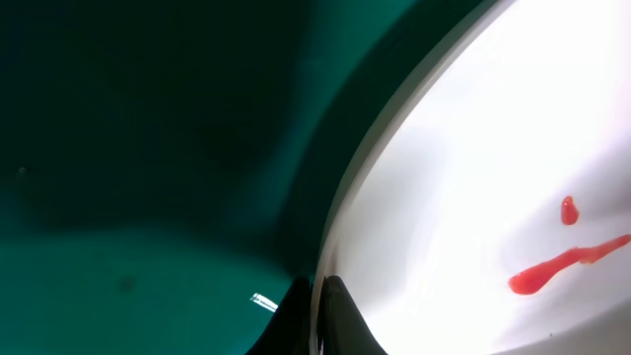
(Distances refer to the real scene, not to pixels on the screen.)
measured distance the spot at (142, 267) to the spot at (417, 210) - 0.082 m
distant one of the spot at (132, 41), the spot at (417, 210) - the spot at (417, 210)
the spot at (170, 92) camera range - 0.070 m
